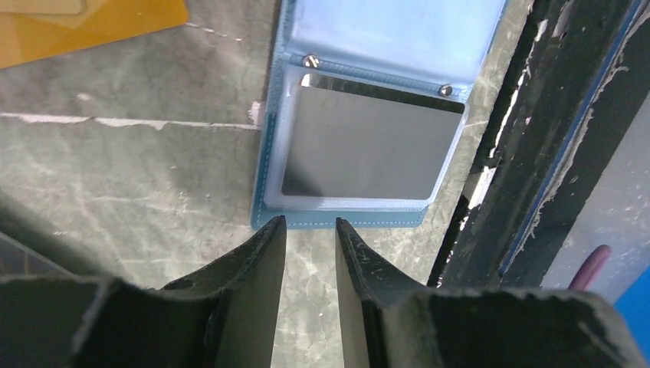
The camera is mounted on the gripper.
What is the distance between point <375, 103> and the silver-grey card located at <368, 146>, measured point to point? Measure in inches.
0.8
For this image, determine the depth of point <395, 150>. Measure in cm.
15.9
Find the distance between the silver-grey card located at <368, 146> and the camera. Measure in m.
0.152
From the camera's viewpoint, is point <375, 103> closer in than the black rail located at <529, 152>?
Yes
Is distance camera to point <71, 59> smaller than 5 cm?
No
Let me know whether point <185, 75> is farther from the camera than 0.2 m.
No
